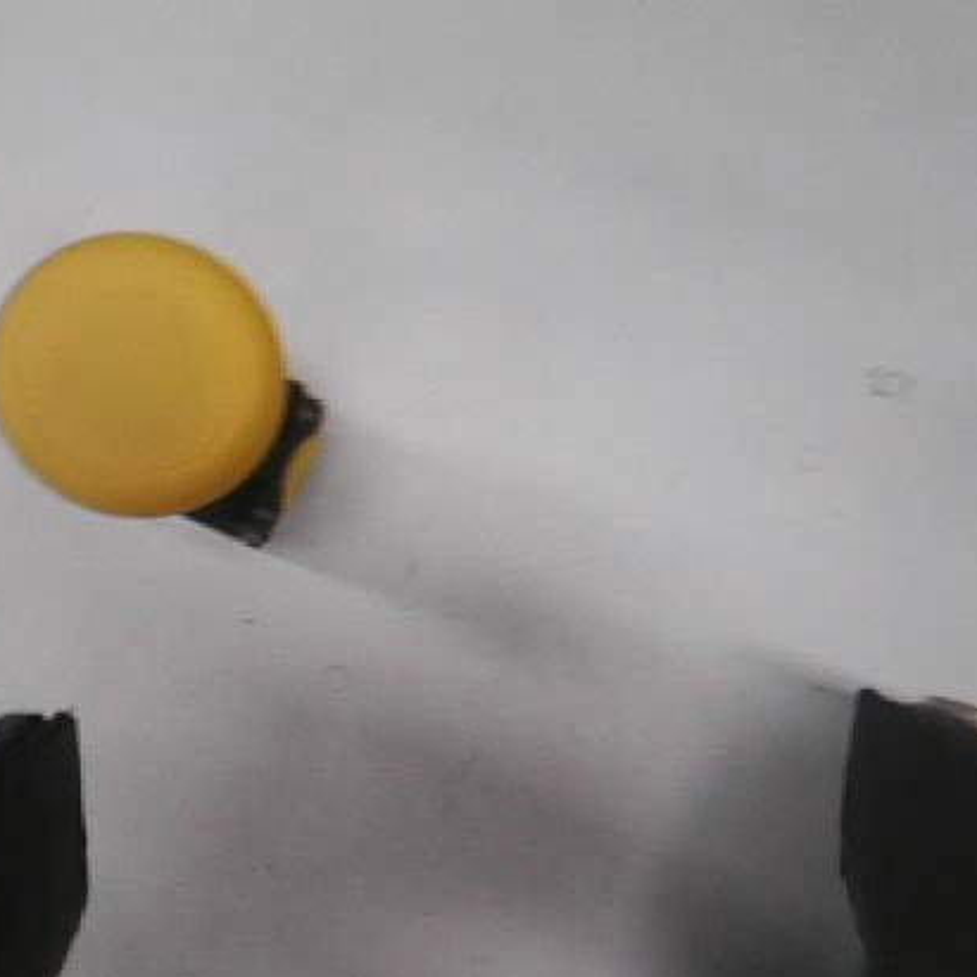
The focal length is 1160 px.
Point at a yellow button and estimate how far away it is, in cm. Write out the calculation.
Position in the image: (136, 369)
Endpoints: (137, 234), (137, 514)
Apparent span = 514 − 234 = 280 px
Real span ≈ 3.7 cm
Distance = focal length × real span ÷ apparent span = 1160 × 3.7 ÷ 280 = 15.3 cm
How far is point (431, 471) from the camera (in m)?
0.23
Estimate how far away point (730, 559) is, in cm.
23.3
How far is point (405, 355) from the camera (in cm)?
23.2
